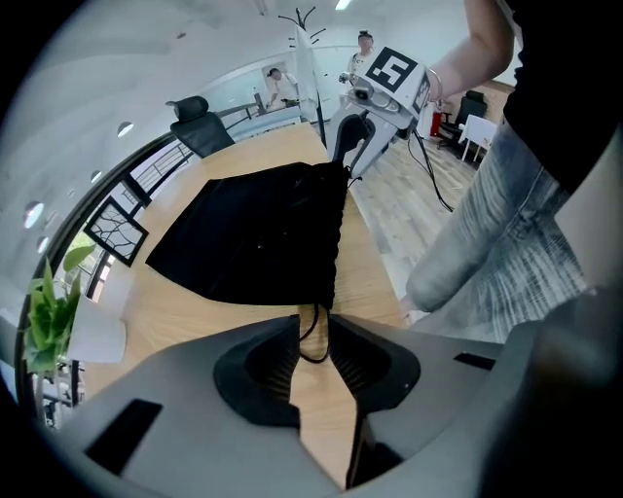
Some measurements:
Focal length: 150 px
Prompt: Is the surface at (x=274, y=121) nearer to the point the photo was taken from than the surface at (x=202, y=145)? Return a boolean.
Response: false

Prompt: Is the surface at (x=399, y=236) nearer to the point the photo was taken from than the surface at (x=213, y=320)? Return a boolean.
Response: false

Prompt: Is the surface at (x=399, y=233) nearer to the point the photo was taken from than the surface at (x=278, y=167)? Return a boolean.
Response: false

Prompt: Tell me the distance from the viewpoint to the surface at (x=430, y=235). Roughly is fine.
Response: The surface at (x=430, y=235) sits about 1.02 m away.

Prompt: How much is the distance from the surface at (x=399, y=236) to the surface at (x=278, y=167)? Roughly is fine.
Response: roughly 1.12 m

